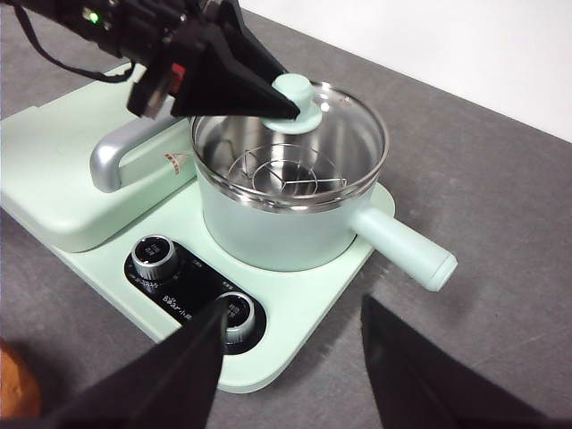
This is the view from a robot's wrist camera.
[request] Which is closer to the gripper's jaws: the pot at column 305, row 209, or the black control dial at column 154, row 254?
[reply] The pot
[request] For alignment with the lid at column 273, row 167, is a left correction of the hand required? Write 1 for yes and 0 for no.
[reply] 1
[request] How far are the gripper fingertips from the side handle at column 422, row 258?
[reply] About 19.0 centimeters
[request] Could you estimate how far the lid at column 273, row 167 is from the camera?
[reply] About 37.1 centimeters
